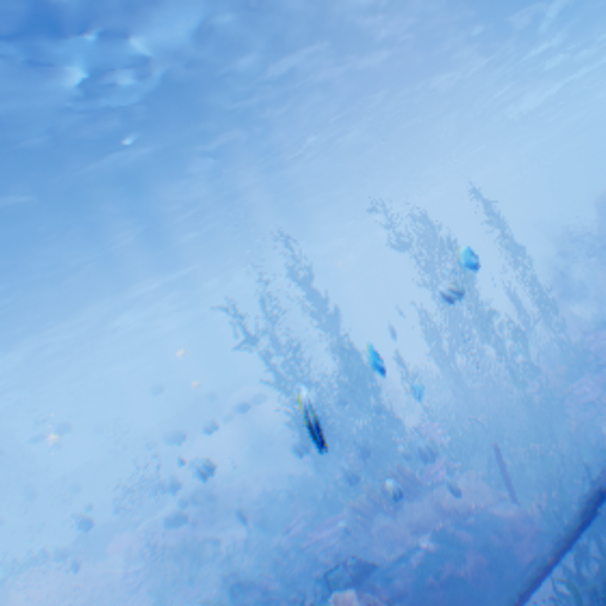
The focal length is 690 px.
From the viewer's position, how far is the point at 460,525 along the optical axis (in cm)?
1225

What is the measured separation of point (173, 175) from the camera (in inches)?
1002

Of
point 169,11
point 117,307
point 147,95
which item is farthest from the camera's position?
point 117,307

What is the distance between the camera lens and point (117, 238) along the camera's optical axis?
2973cm

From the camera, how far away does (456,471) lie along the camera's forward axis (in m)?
16.7

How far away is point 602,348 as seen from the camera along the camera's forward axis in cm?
1951

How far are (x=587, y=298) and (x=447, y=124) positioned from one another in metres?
12.7

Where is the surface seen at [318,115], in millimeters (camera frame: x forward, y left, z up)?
(25966, -556, 7200)

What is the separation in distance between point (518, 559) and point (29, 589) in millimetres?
17398

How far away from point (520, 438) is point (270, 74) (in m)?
12.4

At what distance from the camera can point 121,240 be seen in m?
30.3

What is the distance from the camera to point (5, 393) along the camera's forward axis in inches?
2031

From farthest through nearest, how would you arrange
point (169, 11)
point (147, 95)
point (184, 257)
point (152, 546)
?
point (184, 257)
point (152, 546)
point (147, 95)
point (169, 11)

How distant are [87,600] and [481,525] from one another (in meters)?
14.5

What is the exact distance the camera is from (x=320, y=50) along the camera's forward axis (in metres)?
20.3

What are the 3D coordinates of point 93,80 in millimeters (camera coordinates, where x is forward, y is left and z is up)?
(16728, 4773, 5285)

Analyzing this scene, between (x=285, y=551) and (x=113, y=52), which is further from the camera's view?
(x=285, y=551)

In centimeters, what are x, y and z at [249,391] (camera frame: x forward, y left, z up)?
(4779, 292, -502)

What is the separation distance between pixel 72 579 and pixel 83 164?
1252 centimetres

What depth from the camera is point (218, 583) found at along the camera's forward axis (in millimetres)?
24916

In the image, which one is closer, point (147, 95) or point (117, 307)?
point (147, 95)

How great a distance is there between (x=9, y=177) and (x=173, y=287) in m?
24.8

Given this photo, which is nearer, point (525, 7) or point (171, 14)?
point (171, 14)
